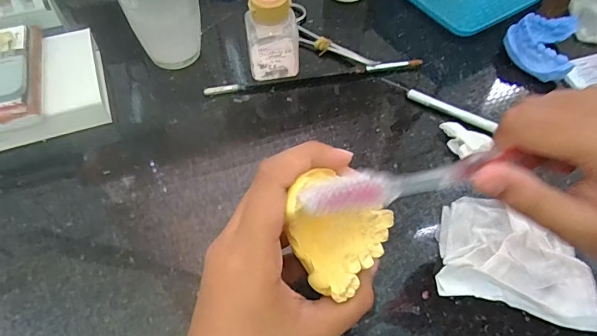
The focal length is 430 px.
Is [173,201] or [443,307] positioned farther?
[173,201]

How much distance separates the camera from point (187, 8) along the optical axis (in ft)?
1.158

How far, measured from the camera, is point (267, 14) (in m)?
0.335

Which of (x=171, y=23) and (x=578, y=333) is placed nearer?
(x=578, y=333)

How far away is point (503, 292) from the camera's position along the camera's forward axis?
0.274 meters

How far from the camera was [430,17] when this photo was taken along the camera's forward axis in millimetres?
429

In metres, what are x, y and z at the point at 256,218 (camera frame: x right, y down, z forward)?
(-0.018, 0.021, 0.181)

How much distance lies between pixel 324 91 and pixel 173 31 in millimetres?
136

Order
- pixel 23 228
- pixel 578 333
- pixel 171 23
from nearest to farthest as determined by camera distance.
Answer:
pixel 578 333
pixel 23 228
pixel 171 23

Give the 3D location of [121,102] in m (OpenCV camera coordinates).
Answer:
(-0.149, -0.055, 0.365)

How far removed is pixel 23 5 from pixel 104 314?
0.260 m

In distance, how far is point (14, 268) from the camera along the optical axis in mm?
286

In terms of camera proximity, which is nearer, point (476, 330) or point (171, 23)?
point (476, 330)

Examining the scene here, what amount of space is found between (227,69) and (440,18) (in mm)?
210

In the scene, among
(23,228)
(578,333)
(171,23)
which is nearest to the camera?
(578,333)

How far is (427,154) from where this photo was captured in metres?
0.336

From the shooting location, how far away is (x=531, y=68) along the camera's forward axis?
38.0 cm

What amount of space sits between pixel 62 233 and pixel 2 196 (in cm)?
6.2

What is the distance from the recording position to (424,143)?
342mm

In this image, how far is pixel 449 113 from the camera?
13.85 inches

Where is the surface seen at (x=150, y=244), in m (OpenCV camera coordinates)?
(-0.101, 0.052, 0.295)
